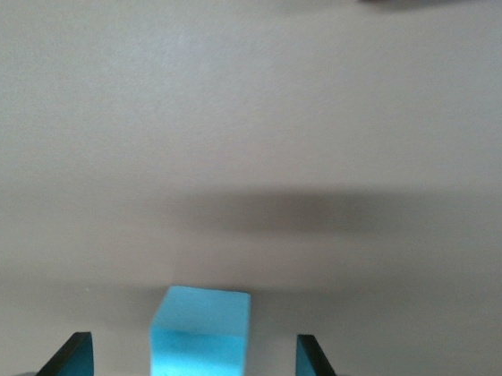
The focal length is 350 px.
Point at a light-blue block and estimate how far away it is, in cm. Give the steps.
Position in the image: (199, 327)
Endpoints: (151, 351), (244, 358)
Span in pixels = √((244 - 151)² + (358 - 351)²) = 93 px
Physical span ≈ 5.7 cm
Depth = focal length × physical span / span in pixels = 350 × 5.7 / 93 = 21.5 cm
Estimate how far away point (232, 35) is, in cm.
21.9
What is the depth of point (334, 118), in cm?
22.5
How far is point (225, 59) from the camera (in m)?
0.223
